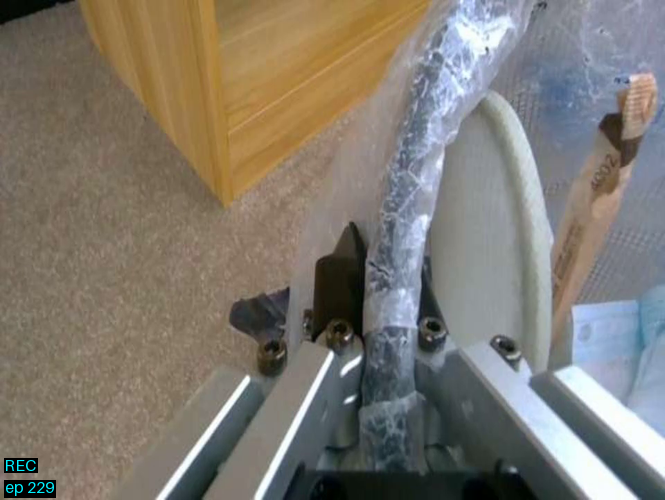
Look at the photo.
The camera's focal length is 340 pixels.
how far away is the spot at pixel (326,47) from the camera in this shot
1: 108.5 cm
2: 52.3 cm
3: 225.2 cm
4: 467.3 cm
2
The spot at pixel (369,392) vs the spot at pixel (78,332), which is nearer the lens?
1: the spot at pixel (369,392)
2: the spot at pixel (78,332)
1
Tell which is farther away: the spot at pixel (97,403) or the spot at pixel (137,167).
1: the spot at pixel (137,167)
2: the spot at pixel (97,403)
1
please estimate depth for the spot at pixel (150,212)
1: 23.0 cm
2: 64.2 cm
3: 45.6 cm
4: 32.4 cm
3
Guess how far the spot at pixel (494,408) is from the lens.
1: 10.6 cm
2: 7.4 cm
2
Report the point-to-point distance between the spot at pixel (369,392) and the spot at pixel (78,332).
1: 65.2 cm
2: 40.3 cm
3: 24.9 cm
2
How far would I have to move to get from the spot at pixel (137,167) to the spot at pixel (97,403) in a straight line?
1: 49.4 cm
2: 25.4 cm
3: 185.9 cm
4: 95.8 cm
2
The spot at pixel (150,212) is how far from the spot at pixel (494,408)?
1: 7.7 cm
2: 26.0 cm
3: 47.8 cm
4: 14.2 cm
3
